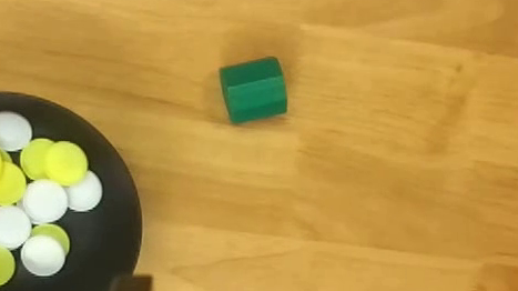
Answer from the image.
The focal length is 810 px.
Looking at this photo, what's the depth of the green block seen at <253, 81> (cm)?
52.3 centimetres.
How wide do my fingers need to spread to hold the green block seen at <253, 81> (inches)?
1.5 inches.
